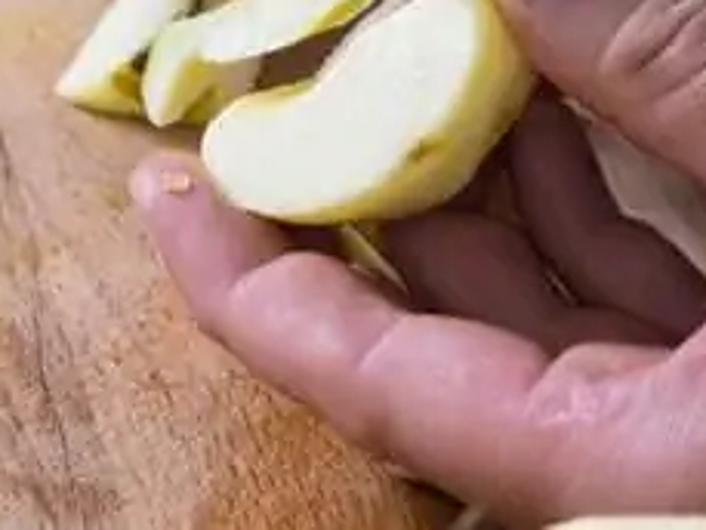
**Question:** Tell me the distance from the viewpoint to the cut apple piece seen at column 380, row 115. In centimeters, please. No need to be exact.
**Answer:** 75

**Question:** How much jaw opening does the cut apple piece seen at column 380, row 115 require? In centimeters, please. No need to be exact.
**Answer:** 3

